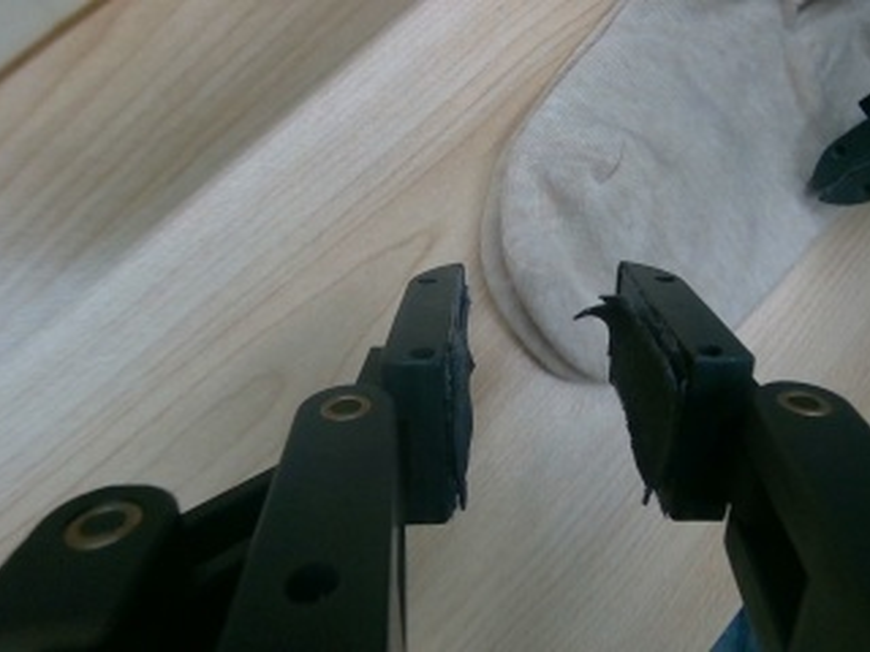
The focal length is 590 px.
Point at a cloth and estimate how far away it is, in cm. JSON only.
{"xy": [653, 169], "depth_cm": 15.8}
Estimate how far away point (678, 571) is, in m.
0.152
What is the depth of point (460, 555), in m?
0.140
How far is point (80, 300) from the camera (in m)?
0.127
